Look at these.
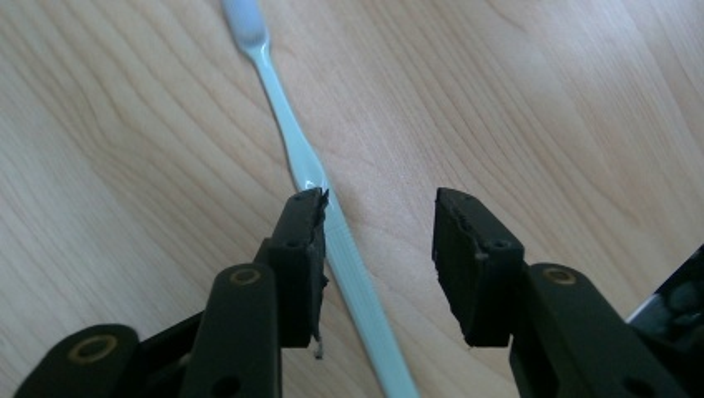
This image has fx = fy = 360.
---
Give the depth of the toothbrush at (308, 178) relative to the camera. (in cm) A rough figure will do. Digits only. 14
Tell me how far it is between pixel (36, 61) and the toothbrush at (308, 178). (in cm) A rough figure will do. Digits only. 10
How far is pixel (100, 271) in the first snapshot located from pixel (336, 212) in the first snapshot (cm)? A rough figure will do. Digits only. 9
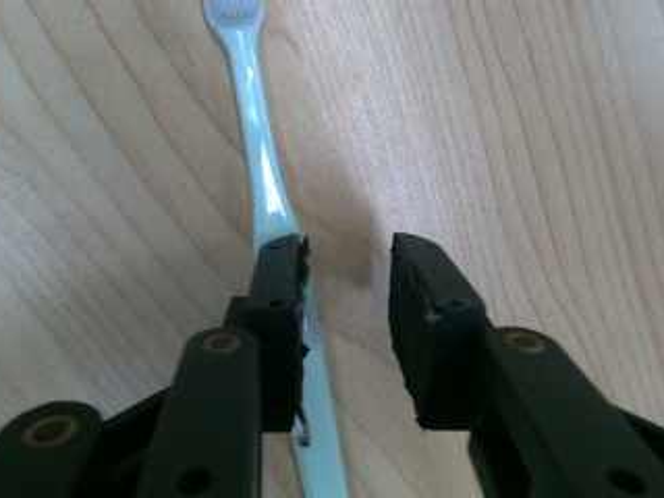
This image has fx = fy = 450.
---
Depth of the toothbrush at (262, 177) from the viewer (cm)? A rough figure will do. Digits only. 11
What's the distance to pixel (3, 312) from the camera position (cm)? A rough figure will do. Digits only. 11
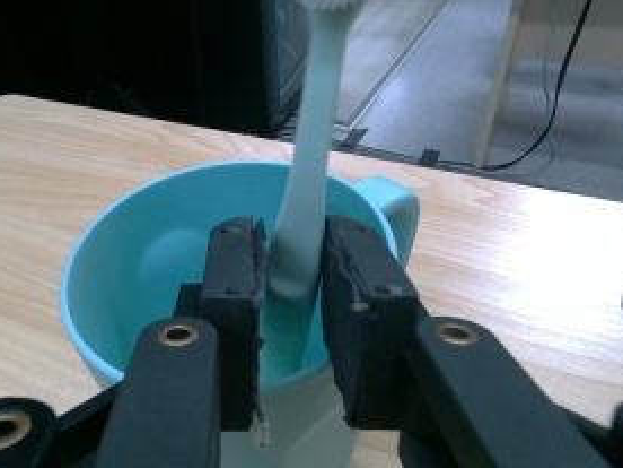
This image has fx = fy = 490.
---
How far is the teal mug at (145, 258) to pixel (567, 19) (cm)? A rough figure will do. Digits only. 127
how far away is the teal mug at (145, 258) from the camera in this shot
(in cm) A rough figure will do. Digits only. 16
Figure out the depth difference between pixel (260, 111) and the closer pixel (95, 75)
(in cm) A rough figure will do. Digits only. 23
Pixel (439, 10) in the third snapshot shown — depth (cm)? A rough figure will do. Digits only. 260
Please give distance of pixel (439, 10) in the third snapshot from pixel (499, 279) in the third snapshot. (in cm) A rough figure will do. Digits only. 267
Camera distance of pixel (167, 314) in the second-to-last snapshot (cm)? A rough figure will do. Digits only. 11
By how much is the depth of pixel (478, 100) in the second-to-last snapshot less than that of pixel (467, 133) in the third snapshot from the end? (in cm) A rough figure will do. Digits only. 5
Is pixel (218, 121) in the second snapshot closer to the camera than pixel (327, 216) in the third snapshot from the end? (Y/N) Y
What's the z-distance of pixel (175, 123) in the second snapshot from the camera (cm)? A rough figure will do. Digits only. 10
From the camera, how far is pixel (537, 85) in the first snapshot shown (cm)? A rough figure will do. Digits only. 17
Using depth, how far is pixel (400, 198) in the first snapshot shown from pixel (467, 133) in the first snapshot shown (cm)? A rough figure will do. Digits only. 4
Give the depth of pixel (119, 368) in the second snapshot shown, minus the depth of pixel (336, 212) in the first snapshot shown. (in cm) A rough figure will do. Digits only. -3
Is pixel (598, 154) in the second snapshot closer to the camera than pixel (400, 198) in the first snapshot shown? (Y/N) Y
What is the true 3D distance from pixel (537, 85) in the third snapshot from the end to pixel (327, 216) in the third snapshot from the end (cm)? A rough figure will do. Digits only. 11
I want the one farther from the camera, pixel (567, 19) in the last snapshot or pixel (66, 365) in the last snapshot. pixel (567, 19) in the last snapshot
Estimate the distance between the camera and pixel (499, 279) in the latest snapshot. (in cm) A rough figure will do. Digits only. 26
